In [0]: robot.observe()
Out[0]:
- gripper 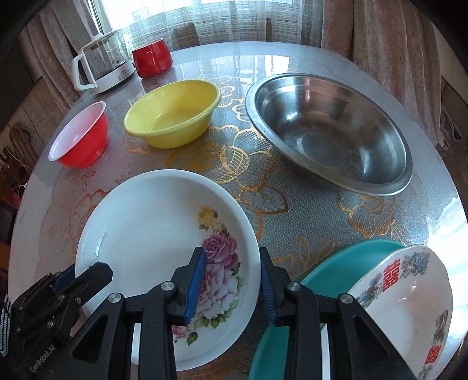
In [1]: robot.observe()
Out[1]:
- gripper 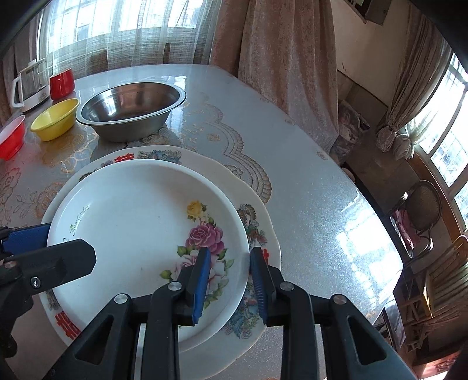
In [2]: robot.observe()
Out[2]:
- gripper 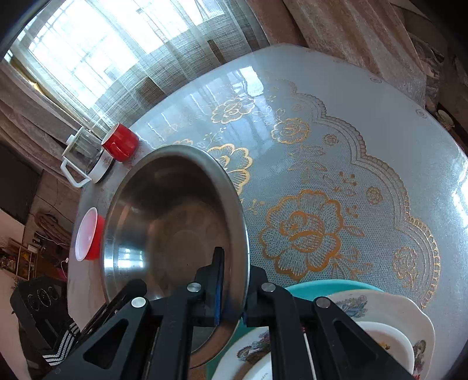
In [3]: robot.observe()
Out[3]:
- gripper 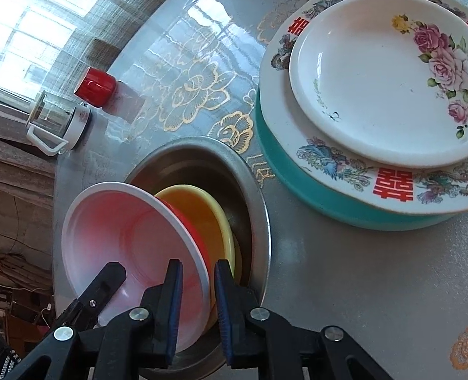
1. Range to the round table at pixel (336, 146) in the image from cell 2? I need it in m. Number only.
0.188
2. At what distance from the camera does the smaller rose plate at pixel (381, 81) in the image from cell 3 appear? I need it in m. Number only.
0.131
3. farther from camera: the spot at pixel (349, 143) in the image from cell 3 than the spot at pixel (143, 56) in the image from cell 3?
No.
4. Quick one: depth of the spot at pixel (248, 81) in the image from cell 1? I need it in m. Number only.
0.750
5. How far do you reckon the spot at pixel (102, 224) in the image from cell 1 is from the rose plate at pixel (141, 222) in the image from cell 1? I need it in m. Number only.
0.037
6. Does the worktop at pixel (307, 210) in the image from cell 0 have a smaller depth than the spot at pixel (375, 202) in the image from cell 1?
Yes.
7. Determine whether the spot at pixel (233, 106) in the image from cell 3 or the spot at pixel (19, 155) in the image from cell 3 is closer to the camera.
spot at pixel (233, 106) in the image from cell 3
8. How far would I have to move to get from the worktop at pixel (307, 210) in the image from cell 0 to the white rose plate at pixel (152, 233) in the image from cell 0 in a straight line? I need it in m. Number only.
0.137
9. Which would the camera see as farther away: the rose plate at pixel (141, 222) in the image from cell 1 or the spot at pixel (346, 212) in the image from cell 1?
spot at pixel (346, 212) in the image from cell 1
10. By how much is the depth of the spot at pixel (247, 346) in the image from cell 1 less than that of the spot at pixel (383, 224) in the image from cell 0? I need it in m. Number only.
0.047
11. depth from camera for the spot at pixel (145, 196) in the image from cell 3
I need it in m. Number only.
0.115
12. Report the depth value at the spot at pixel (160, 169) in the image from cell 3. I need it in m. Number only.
0.190
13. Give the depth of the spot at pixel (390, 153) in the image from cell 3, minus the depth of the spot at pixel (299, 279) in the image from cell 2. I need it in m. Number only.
-0.048
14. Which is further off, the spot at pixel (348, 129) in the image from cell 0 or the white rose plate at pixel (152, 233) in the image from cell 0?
spot at pixel (348, 129) in the image from cell 0
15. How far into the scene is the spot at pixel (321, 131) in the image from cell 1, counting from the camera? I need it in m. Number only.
1.135
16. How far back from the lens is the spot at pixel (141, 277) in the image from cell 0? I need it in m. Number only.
0.131
